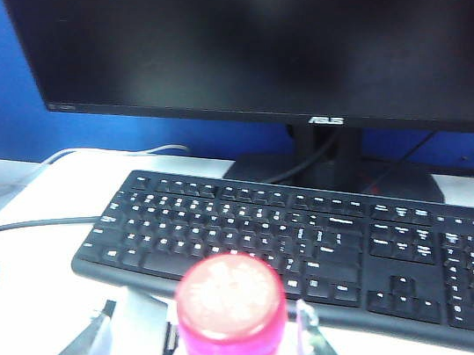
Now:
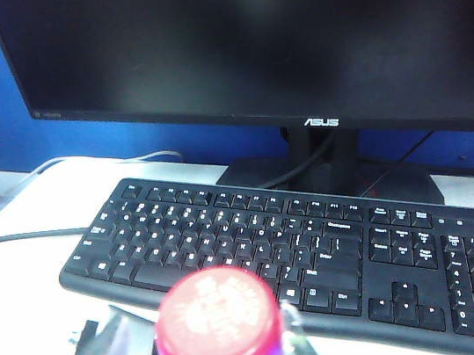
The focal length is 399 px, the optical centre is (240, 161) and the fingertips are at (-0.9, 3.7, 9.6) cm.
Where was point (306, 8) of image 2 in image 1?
[313, 9]
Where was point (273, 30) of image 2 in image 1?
[281, 30]
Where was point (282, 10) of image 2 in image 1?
[290, 11]
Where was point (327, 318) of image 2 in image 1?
[327, 308]
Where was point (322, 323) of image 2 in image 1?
[322, 313]
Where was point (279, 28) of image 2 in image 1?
[286, 28]
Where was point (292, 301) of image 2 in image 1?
[293, 292]
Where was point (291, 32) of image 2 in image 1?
[298, 33]
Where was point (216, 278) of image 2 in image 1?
[228, 263]
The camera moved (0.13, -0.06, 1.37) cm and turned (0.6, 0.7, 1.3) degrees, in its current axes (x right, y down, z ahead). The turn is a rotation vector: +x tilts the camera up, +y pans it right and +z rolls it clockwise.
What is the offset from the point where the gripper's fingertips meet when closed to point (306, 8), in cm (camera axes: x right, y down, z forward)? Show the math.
Same point in image 1: (313, 9)
Lens distortion: small
With the camera's turn undone = (313, 9) rotated by (-0.6, -0.7, -1.3) degrees = (304, 13)
Shift in y = 13 - 8 = 5 px, too small to triangulate
Depth: about 30.8 cm
Right of the camera = (x - centre x) * depth / focal length = (306 - 240) * 30.8 / 399 = 5.1 cm
Down from the camera = (y - centre y) * depth / focal length = (8 - 161) * 30.8 / 399 = -11.8 cm
Offset = (right, down, depth) - fingertips = (5.1, -11.8, 30.8) - (-0.9, 3.7, 9.6) = (6.0, -15.5, 21.2) cm
If I closed now, would that point be between the fingertips? no
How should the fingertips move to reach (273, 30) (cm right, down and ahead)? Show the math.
Same point in image 1: (281, 30)
Lens distortion: small
With the camera's turn undone = (281, 30) rotated by (-0.6, -0.7, -1.3) degrees = (273, 34)
Shift in y = 34 - 30 = 4 px, too small to triangulate
Depth: about 32.2 cm
Right of the camera = (x - centre x) * depth / focal length = (273 - 240) * 32.2 / 399 = 2.7 cm
Down from the camera = (y - centre y) * depth / focal length = (30 - 161) * 32.2 / 399 = -10.6 cm
Offset = (right, down, depth) - fingertips = (2.7, -10.6, 32.2) - (-0.9, 3.7, 9.6) = (3.6, -14.3, 22.6) cm
If I closed now, would that point be between the fingertips? no
